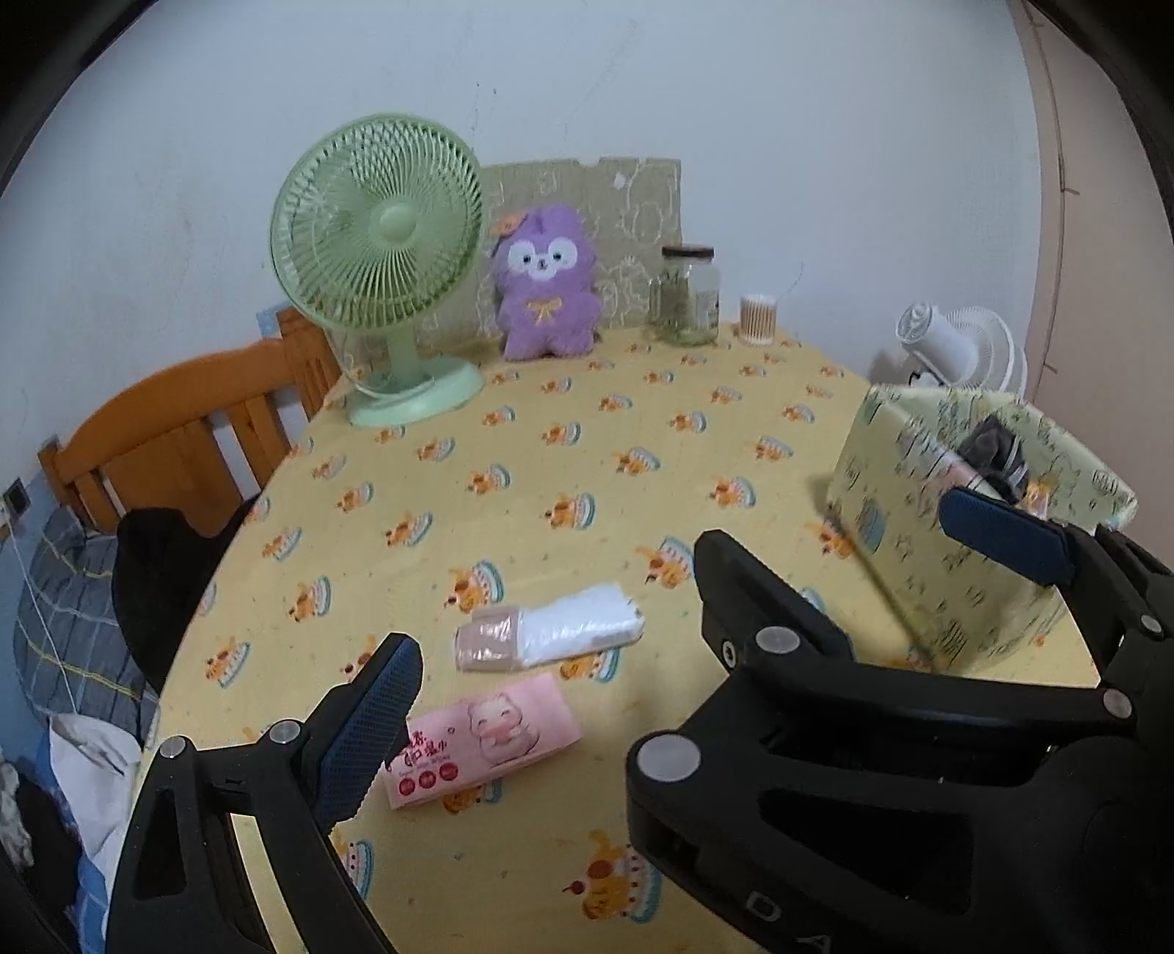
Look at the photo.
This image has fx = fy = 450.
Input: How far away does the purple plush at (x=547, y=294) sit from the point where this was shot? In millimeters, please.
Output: 524
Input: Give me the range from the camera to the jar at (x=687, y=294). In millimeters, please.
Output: 546
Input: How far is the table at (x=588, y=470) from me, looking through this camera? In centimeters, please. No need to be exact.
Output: 35
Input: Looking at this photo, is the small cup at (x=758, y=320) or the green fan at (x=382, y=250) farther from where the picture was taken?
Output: small cup
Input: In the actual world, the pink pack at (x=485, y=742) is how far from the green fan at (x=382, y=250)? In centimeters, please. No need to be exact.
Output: 37
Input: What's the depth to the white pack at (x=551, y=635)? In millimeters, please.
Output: 212
